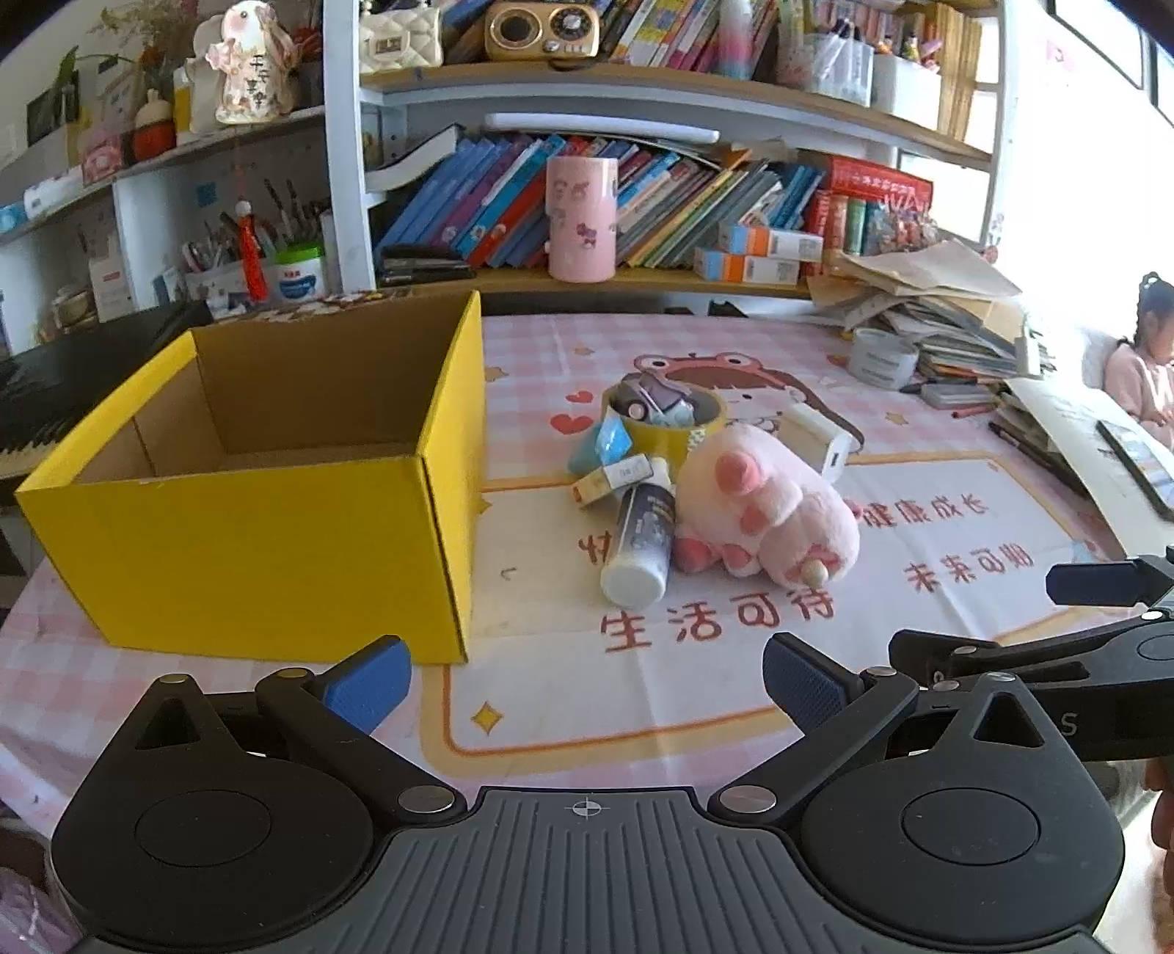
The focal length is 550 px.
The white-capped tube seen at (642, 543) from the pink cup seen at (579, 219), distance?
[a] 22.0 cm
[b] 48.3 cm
[b]
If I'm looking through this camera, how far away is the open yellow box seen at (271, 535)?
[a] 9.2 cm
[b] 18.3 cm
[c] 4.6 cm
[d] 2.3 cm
[b]
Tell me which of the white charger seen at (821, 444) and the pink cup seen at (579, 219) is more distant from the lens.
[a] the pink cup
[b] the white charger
[a]
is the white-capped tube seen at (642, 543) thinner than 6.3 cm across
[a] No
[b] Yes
[b]
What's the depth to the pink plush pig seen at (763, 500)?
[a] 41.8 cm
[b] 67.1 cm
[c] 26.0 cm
[c]
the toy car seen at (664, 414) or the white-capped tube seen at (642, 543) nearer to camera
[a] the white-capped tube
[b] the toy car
[a]
